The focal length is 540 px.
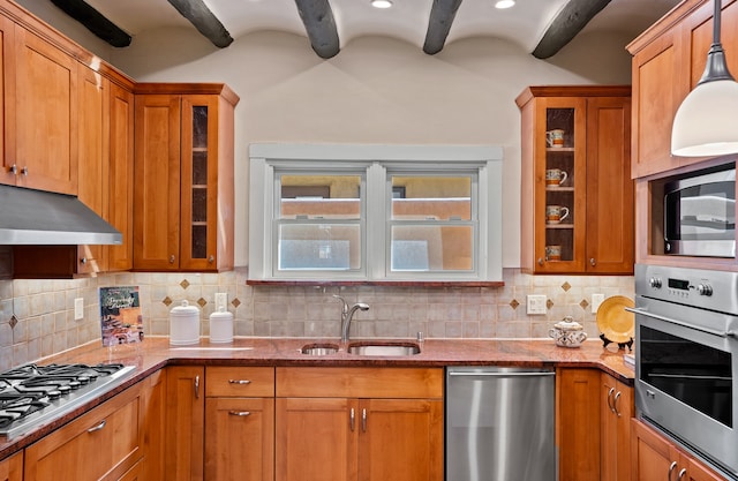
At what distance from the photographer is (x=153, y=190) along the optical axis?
3.10m

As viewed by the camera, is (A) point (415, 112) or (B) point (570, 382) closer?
(B) point (570, 382)

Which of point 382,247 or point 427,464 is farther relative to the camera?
point 382,247

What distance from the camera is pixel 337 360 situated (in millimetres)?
2801

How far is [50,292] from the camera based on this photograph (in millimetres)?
2781

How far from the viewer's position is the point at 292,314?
11.2 feet

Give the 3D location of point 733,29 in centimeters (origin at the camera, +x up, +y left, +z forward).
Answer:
(70, -121, 178)

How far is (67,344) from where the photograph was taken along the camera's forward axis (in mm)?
2914

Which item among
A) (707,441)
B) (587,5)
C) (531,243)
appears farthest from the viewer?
(531,243)

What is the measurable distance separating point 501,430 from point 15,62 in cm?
276

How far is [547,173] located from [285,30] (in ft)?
6.05

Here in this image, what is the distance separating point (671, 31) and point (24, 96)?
2.60m

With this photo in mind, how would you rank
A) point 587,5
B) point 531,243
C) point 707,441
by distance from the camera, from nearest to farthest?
1. point 707,441
2. point 587,5
3. point 531,243

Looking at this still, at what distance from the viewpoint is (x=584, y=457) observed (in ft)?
9.07

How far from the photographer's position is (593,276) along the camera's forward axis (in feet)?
10.3

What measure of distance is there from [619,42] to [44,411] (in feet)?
11.9

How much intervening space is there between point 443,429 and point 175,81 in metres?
2.64

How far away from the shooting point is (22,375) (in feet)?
7.51

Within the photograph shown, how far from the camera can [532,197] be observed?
3146 millimetres

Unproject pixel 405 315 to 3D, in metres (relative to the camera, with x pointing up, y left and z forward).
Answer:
(-0.48, -0.23, 3.42)

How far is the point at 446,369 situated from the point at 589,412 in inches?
30.0

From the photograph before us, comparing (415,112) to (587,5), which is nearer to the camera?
(587,5)

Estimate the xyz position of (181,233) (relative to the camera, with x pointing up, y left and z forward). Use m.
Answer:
(0.04, 1.08, 3.10)
